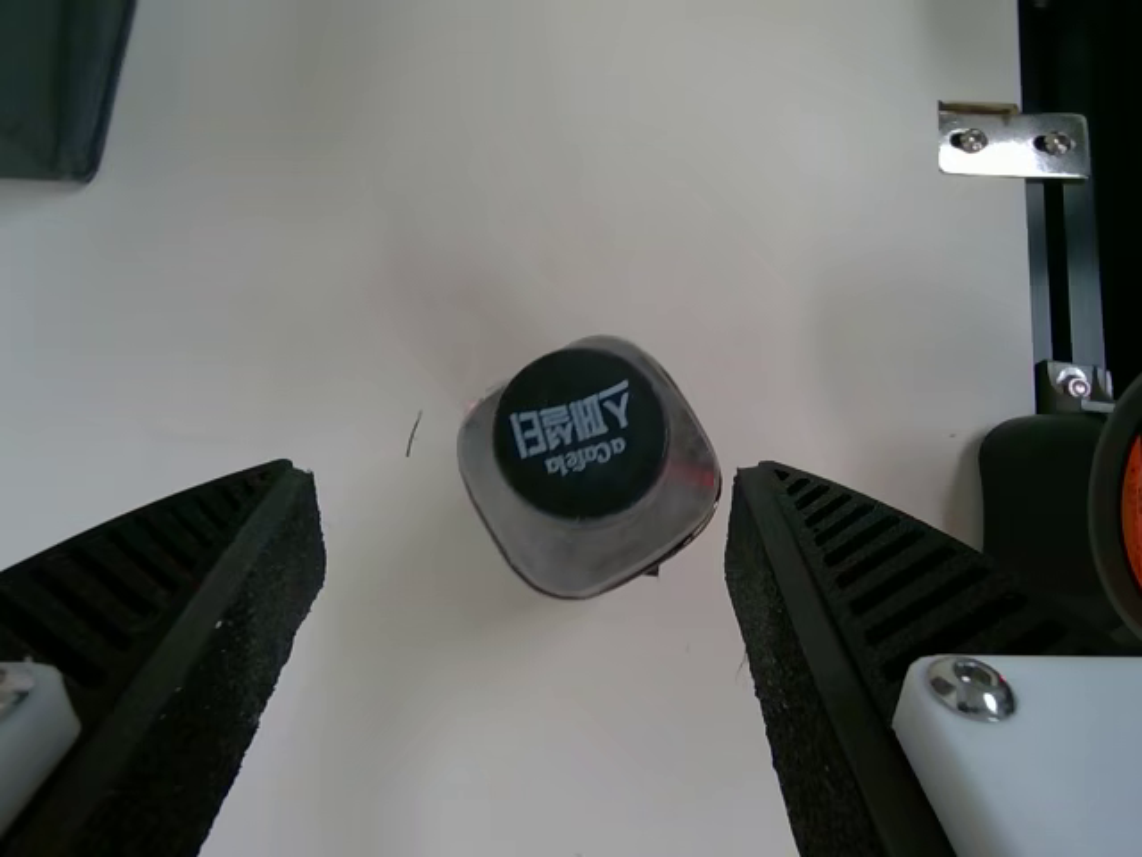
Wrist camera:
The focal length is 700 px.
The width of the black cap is 3.6 cm.
